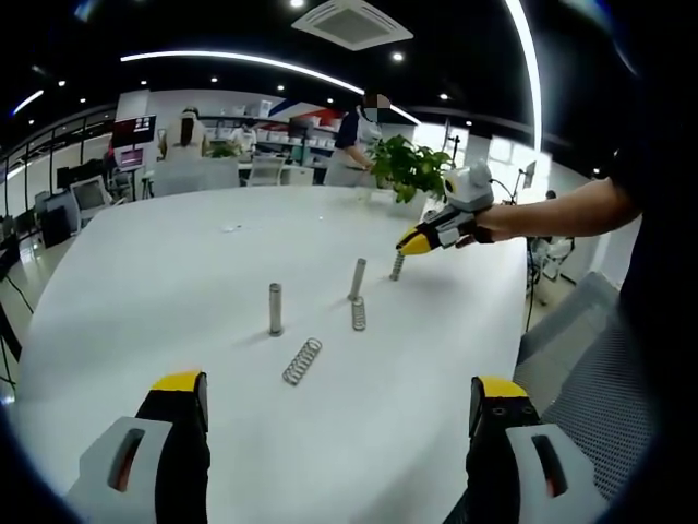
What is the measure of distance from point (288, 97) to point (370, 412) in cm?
566.1

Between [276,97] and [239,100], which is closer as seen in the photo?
[239,100]

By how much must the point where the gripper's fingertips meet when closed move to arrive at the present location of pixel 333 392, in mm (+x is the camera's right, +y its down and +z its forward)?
(-14, 45, 61)

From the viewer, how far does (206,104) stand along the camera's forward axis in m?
3.020

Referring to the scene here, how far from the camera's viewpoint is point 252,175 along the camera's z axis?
2.620 meters

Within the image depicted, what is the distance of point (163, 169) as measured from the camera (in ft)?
2.459

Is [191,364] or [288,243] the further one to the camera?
[288,243]

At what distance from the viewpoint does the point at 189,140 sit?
1.512m

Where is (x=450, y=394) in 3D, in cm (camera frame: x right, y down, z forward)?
(10.1, 12.0, 18.3)

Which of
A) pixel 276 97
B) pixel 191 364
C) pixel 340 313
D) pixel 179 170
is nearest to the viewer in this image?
pixel 191 364

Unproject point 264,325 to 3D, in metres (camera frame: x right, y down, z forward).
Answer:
(-0.089, 0.060, 0.236)

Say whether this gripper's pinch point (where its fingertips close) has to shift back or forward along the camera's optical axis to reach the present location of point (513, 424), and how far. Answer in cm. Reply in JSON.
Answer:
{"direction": "back", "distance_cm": 6.2}

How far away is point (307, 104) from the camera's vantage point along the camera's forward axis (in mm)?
4258

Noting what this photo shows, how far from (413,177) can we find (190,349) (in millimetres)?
860

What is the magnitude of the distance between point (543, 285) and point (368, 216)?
3.513m

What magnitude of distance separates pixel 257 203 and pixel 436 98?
16.640 ft

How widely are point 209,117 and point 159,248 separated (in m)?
4.715

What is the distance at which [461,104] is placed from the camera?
348.3cm

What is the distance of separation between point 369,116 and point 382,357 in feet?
5.347

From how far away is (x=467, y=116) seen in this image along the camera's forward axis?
11.872ft

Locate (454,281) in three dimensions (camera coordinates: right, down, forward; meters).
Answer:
(0.213, 0.021, 0.420)

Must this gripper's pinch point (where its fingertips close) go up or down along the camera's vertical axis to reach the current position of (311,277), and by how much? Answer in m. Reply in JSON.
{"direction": "up", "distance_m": 0.048}

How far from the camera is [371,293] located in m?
0.333

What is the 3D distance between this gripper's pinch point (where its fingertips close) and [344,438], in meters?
0.070

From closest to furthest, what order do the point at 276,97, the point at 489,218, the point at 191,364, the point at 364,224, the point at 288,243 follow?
1. the point at 191,364
2. the point at 489,218
3. the point at 288,243
4. the point at 364,224
5. the point at 276,97

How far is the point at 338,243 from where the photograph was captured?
19.47 inches

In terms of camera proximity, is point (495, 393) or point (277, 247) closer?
point (495, 393)
